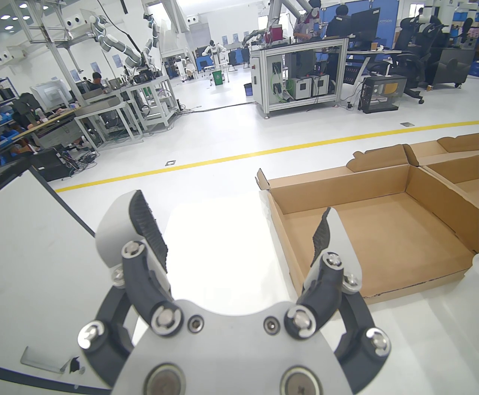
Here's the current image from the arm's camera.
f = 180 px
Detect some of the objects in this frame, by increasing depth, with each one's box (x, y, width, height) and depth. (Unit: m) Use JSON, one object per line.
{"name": "open cardboard box", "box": [257, 145, 222, 157], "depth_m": 0.313}
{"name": "black computer monitor", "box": [351, 8, 29, 41], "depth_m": 2.011}
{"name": "black computer tower", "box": [358, 75, 49, 38], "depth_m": 2.301}
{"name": "black computer tower", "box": [28, 148, 45, 33], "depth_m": 2.405}
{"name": "black office chair", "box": [368, 17, 75, 87], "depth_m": 2.421}
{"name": "black computer monitor", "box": [76, 81, 13, 13], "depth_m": 3.260}
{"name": "metal frame workbench", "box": [120, 75, 57, 56], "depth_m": 3.328}
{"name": "blue bin", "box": [244, 83, 9, 14], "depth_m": 4.152}
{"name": "green bin", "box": [212, 70, 11, 16], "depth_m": 5.606}
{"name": "black office chair", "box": [241, 48, 9, 20], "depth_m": 5.658}
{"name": "black office chair", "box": [228, 51, 10, 20], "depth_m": 5.859}

